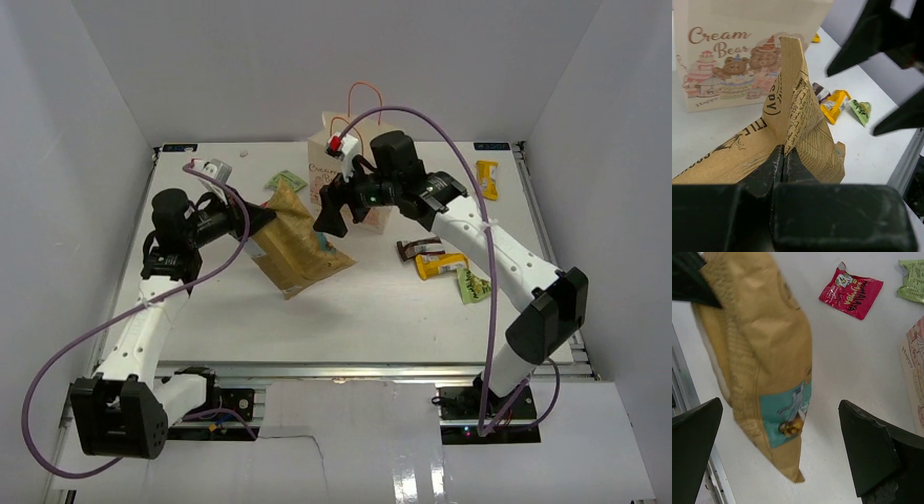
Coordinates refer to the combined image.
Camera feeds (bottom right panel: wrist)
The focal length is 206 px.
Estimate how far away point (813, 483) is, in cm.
37.8
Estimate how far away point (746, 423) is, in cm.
21.3
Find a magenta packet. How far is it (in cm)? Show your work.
Location: (852, 291)
Edge pixels: (831, 281), (873, 302)
Apparent span = √((873 - 831)² + (302 - 281)²) = 47 px
Real span ≈ 9.7 cm
Depth = focal length × real span / apparent span = 206 × 9.7 / 47 = 42.5 cm
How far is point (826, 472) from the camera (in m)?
0.376
